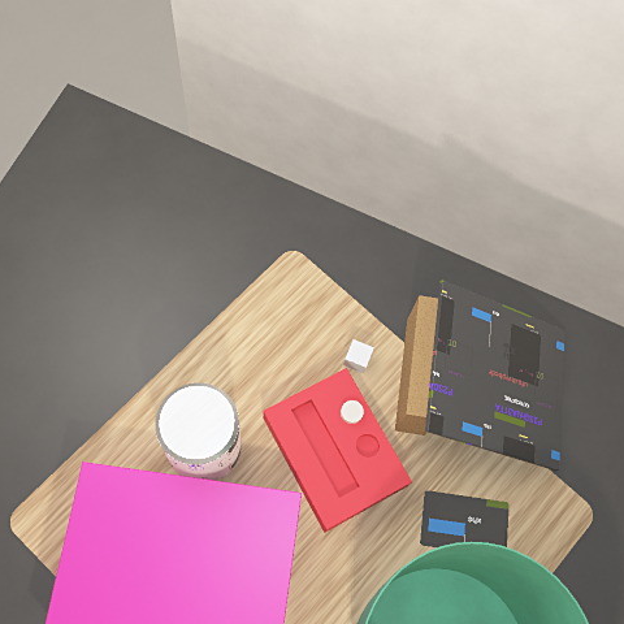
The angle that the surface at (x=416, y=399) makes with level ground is 0°.
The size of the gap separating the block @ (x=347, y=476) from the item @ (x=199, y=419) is 2.9 centimeters.
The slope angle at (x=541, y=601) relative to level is 86°.
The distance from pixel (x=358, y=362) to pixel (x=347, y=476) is 11.7 centimeters.
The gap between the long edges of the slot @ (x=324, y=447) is 2.3 centimeters.
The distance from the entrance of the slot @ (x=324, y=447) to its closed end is 1.2 centimeters.
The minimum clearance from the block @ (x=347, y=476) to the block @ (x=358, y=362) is 1.0 centimeters.
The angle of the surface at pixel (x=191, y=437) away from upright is 90°.
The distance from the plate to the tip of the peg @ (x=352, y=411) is 0.8 centimeters.
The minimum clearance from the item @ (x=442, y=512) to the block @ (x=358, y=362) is 13.5 centimeters.
